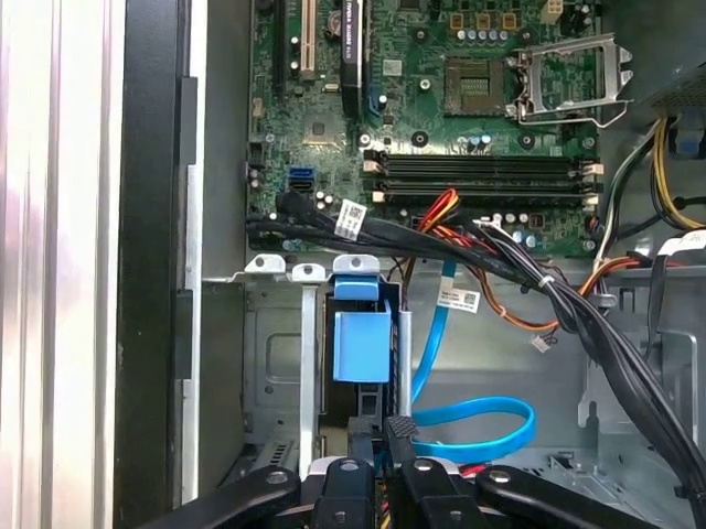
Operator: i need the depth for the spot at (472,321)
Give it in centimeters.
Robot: About 32.1 centimeters.
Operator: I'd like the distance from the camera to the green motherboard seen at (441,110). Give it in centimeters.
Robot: Looks like 30.9 centimeters.
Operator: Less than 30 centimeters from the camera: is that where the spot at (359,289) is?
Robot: yes
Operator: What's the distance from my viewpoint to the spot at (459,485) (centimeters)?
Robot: 11.2 centimeters or so.
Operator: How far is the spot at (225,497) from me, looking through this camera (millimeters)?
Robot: Close to 97 millimeters.
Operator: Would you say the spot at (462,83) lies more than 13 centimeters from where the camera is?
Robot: yes
